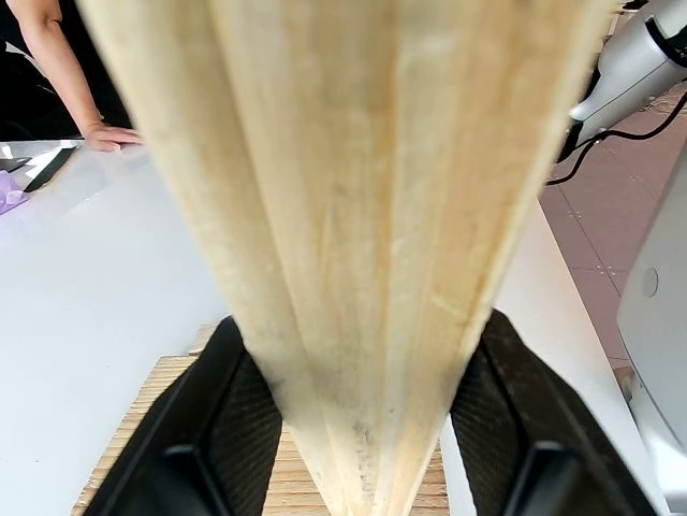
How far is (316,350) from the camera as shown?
6.1cm

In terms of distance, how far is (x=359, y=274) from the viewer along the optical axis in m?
0.051

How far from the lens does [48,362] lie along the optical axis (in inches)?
12.64

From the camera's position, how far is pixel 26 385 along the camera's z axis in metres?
0.301

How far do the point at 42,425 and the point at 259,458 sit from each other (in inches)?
12.87

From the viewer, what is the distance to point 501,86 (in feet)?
0.122

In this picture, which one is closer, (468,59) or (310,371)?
(468,59)

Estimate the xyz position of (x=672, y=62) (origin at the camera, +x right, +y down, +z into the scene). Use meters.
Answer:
(0.298, -0.204, 0.297)

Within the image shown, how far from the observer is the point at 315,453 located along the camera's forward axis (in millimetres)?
89

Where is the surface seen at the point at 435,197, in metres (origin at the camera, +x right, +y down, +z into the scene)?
(0.011, -0.011, 0.044)

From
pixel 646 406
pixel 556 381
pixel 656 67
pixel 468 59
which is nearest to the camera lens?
pixel 468 59

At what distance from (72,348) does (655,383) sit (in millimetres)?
508

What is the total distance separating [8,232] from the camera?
522mm

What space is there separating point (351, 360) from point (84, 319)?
0.428m

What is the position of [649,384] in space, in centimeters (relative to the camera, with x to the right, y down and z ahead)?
(20.8, 7.4, 22.9)

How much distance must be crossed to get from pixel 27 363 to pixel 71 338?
41mm

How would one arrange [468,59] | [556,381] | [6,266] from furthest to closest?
[6,266] > [556,381] > [468,59]

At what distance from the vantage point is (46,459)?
0.250 m

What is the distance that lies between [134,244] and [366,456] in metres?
0.518

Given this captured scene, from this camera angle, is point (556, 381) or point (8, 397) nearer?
point (556, 381)

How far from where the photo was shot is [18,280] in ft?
1.394
